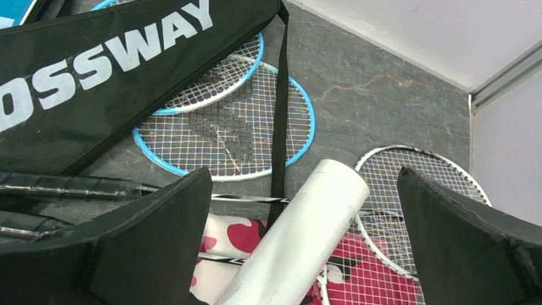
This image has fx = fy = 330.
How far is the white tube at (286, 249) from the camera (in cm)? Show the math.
Real span ≈ 6.1 cm
Edge pixels: (266, 234), (319, 273)
Span in the image = √((319 - 266)² + (273 - 234)²) = 66 px
Distance from the camera = focal length × real span / span in the image = 330 × 6.1 / 66 = 30.5 cm
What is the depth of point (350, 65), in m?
0.564
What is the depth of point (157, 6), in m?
0.438
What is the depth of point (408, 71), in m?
0.608
